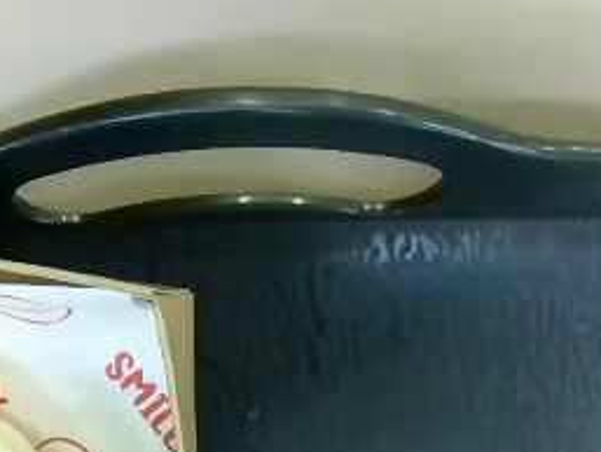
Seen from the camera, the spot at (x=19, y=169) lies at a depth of 14.8 cm.
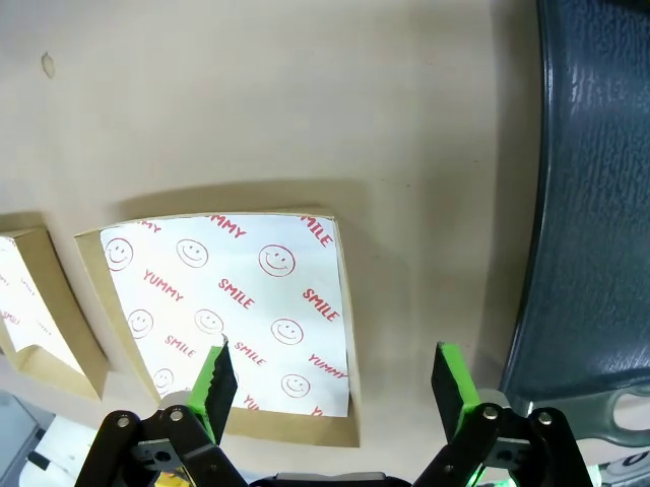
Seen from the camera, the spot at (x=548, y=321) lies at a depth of 16.1 cm.
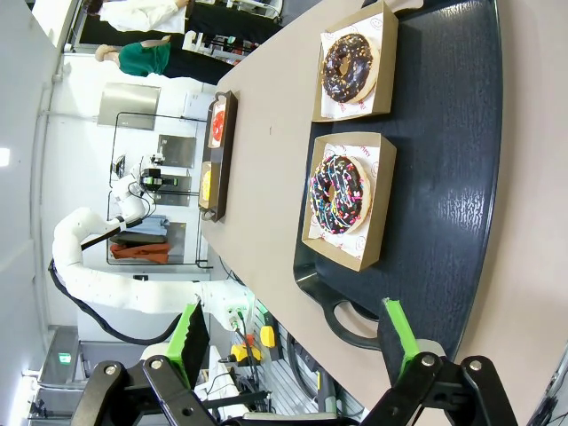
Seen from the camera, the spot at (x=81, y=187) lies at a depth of 371.3 cm.
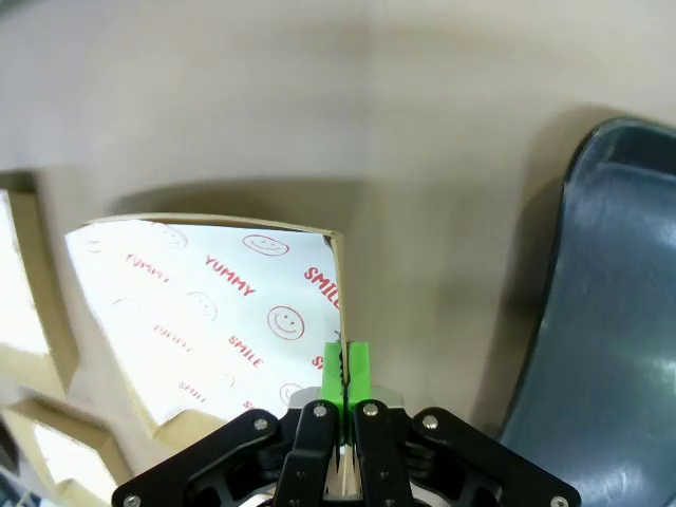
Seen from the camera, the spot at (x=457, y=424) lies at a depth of 9.3 cm.
